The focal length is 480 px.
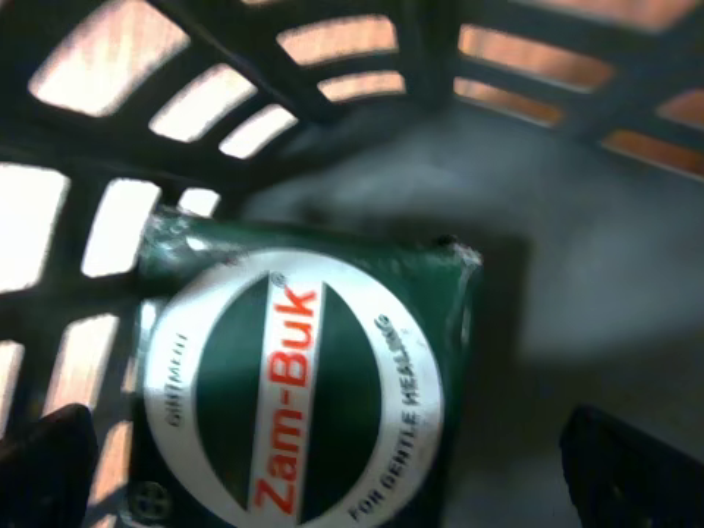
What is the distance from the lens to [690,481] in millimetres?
67

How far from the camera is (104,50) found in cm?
16.5

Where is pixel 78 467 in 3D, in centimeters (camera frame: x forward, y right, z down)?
(8.7, -5.2, 3.9)

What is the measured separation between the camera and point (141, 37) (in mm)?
163

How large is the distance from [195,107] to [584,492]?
0.504 ft

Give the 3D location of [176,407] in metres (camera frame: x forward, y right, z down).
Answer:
(0.104, -0.039, 0.032)

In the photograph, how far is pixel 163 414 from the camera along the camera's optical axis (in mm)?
104

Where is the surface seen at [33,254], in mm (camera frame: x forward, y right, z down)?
(181, -127, -4)

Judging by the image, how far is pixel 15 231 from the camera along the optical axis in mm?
181

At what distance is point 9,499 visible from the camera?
0.07m

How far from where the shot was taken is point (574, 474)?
3.69 inches

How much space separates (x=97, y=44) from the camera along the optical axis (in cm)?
16.5

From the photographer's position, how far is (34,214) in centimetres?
17.9
